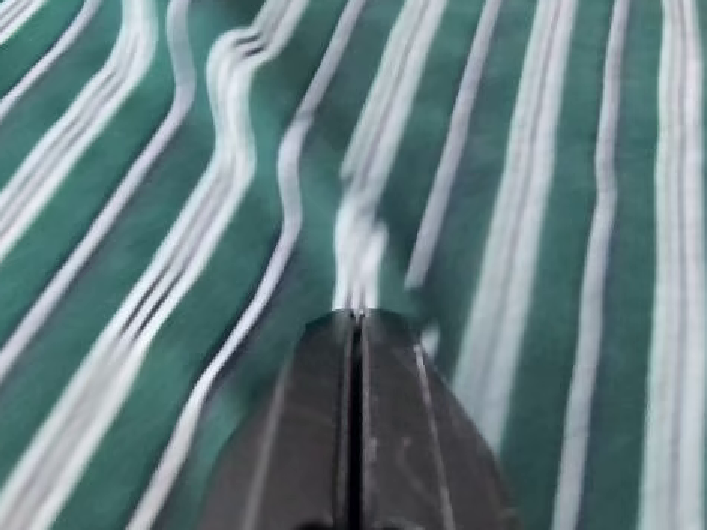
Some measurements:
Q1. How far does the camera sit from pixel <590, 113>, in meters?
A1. 0.128

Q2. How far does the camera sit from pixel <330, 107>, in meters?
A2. 0.122

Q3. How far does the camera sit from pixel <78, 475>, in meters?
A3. 0.090

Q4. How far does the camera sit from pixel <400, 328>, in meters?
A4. 0.079

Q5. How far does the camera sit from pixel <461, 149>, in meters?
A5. 0.120

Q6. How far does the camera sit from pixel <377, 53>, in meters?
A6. 0.132

